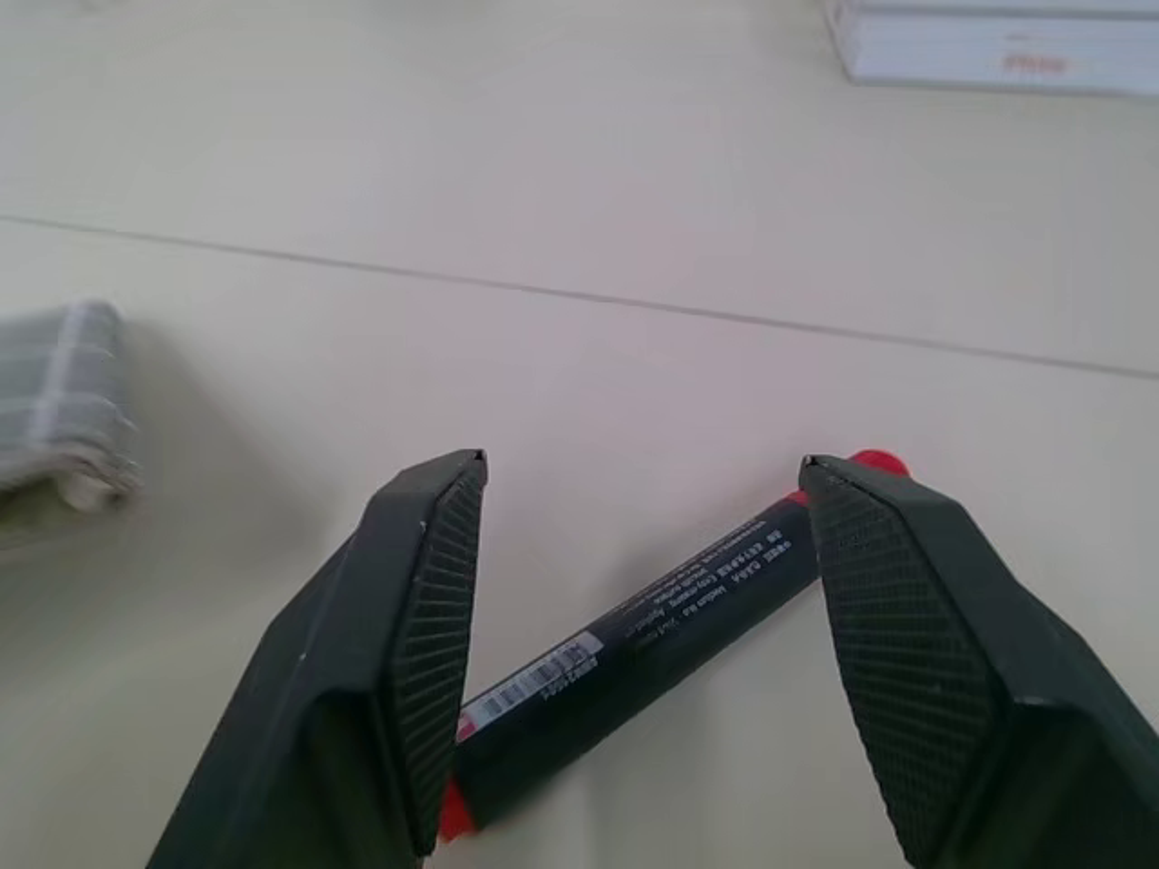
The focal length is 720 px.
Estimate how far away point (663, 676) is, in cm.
12.4
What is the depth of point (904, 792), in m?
0.070
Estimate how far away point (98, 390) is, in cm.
16.4
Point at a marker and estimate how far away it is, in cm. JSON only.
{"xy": [652, 645], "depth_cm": 12.4}
